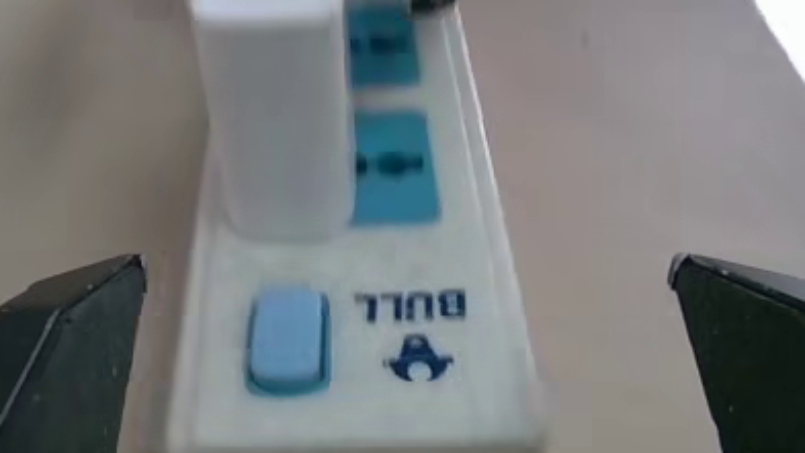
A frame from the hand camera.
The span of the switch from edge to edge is 1.3 centimetres.
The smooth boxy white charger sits 12.0 centimetres from the camera.
